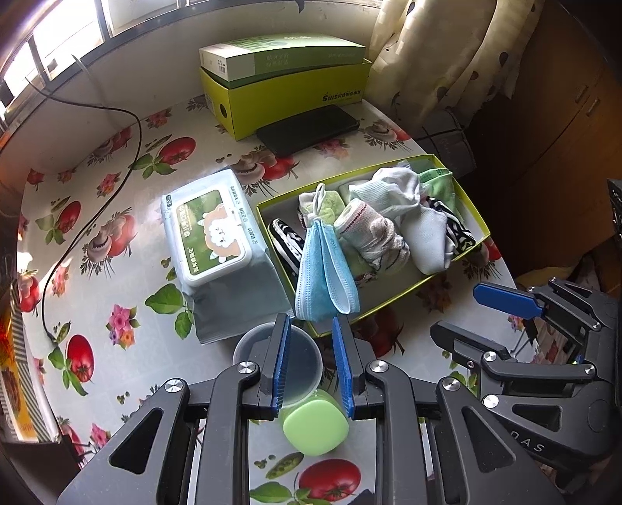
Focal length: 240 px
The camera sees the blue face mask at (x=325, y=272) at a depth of 8 in.
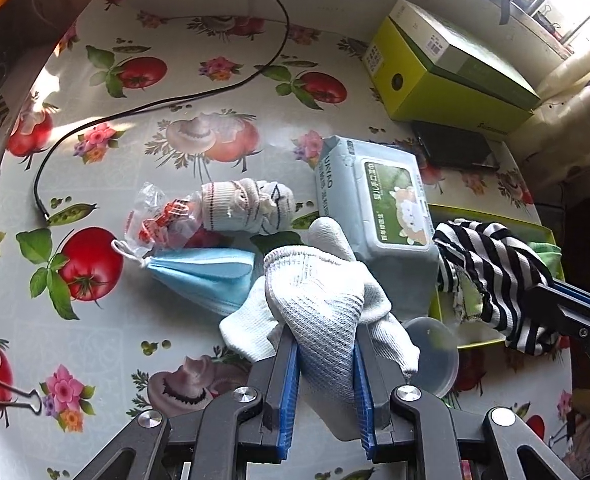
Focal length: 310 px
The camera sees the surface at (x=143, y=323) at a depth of 9 in.
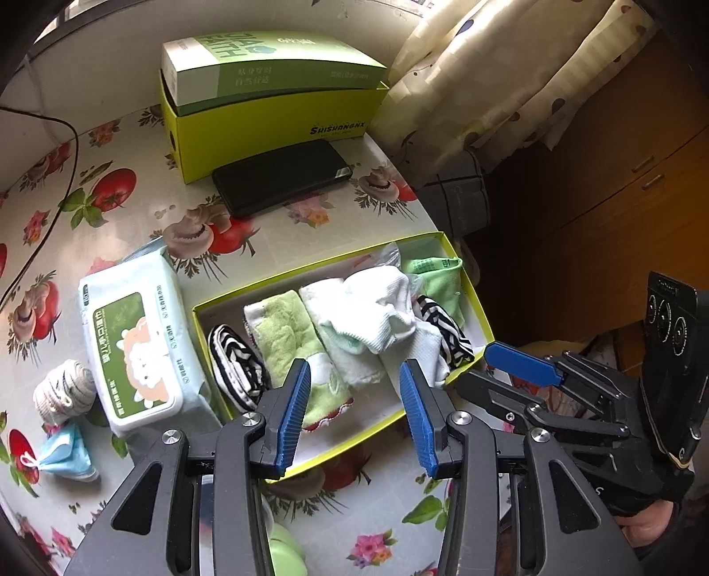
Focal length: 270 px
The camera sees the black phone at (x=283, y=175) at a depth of 11 in.
